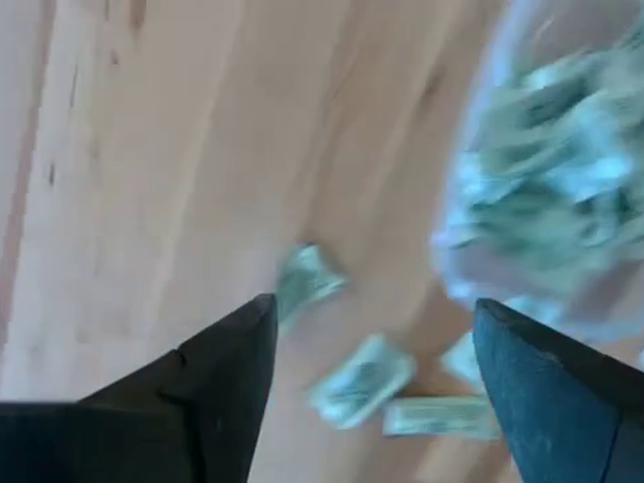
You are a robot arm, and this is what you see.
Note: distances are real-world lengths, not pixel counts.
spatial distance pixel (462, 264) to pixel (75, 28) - 22.4 cm
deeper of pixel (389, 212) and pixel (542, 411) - pixel (389, 212)
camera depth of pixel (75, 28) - 21.9 cm
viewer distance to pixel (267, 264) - 23.5 cm
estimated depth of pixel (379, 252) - 22.2 cm
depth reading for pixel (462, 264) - 21.5 cm
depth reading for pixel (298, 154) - 21.6 cm
